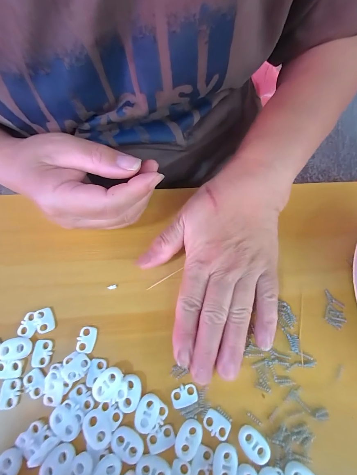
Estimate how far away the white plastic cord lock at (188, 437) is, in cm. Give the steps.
Opposite edges: (196, 420), (179, 458)
Actual span ≈ 2.8 cm
Span in pixels = √((196 - 179)² + (458 - 420)²) = 42 px
Focal length ≈ 230 px
Depth = focal length × actual span / span in pixels = 230 × 2.8 / 42 = 15.3 cm
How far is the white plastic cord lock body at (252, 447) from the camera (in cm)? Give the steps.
Opposite edges: (239, 429), (268, 461)
Actual span ≈ 2.9 cm
Span in pixels = √((268 - 239)² + (461 - 429)²) = 43 px
Depth = focal length × actual span / span in pixels = 230 × 2.9 / 43 = 15.5 cm
